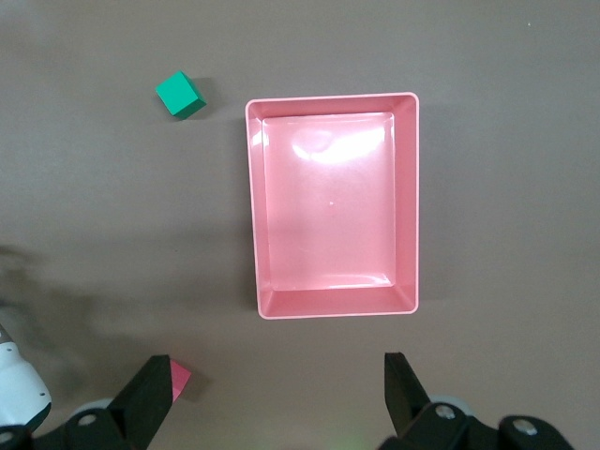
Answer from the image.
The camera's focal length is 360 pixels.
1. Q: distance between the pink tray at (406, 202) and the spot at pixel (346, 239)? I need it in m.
about 0.123 meters
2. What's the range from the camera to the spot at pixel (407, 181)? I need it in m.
about 0.560 meters
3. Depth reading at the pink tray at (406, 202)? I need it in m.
about 0.570 meters
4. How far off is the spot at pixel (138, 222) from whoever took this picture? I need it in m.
about 0.634 meters
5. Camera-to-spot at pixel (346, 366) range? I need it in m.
about 0.670 meters
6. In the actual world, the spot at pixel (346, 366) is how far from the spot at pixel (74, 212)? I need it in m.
about 0.560 meters
